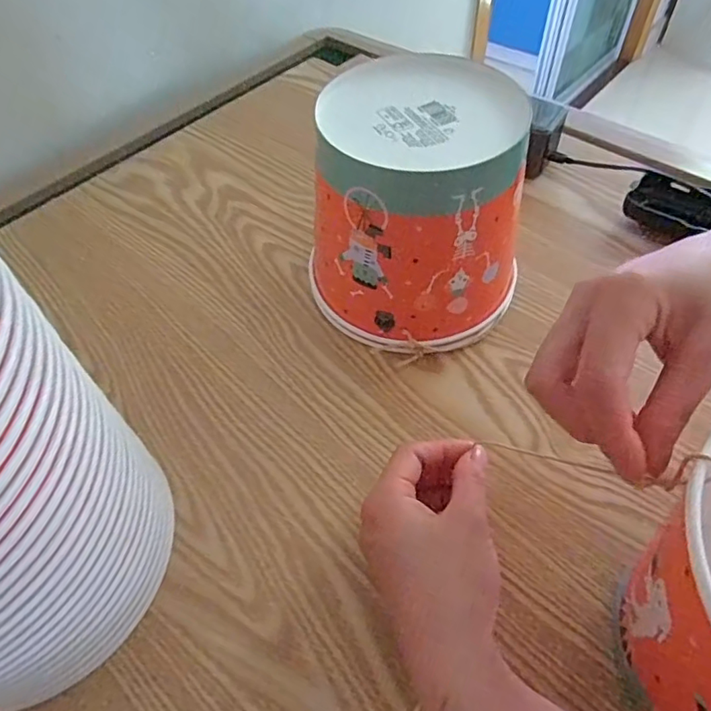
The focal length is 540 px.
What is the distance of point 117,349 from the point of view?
400 millimetres

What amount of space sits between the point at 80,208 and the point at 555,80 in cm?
199.1

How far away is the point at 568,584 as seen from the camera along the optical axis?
0.981 feet

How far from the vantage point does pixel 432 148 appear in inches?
12.45

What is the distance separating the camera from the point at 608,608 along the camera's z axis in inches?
11.41

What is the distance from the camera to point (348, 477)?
0.339 m

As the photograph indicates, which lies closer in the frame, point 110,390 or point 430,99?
point 430,99

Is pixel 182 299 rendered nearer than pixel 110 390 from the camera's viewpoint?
No

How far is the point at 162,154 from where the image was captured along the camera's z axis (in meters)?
0.551

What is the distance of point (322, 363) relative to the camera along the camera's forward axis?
0.393 m

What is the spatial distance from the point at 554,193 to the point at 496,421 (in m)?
0.251

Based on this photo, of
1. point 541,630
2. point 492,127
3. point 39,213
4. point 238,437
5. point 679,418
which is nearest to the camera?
point 679,418

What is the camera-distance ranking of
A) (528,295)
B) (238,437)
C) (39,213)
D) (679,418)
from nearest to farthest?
(679,418), (238,437), (528,295), (39,213)

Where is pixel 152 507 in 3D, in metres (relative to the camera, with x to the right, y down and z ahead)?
(-0.119, 0.089, 0.316)

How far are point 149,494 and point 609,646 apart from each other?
10.39 inches

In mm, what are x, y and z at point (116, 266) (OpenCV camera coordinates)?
(-203, -76, 459)

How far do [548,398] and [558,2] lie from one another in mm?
2128

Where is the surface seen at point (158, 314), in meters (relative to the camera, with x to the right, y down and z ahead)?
(-0.155, -0.032, 0.424)

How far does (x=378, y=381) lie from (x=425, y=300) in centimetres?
6.7

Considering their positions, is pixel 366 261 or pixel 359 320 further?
pixel 359 320

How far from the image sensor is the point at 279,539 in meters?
0.318

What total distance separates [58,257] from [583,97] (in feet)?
7.212

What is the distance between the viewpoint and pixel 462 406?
0.369 metres
